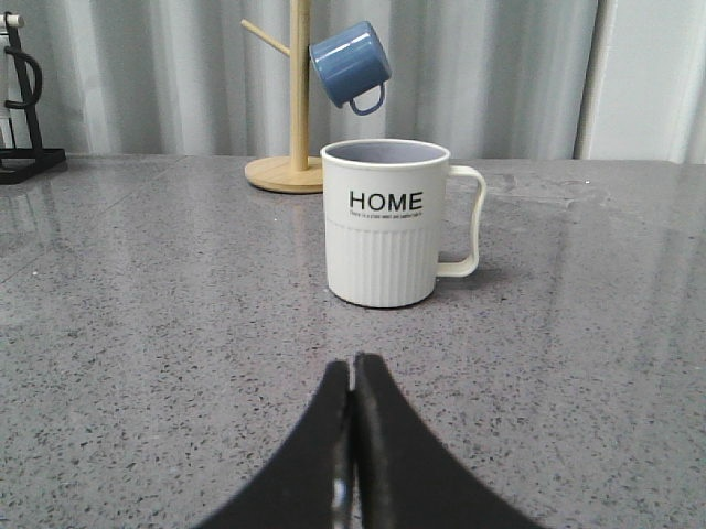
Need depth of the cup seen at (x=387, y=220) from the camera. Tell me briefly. The distance from the camera to the cup seen at (x=387, y=220) is 0.317 meters.
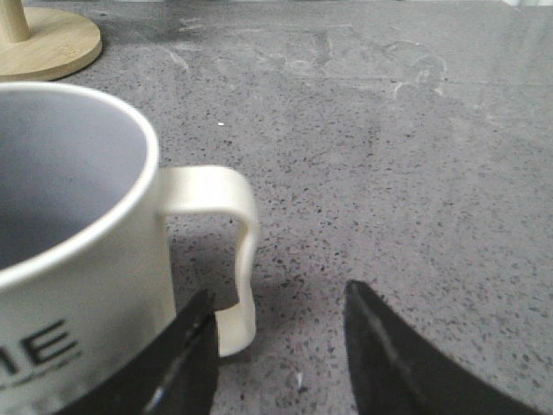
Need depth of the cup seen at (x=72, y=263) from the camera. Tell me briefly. The distance from the camera to the cup seen at (x=72, y=263) is 0.085 meters.
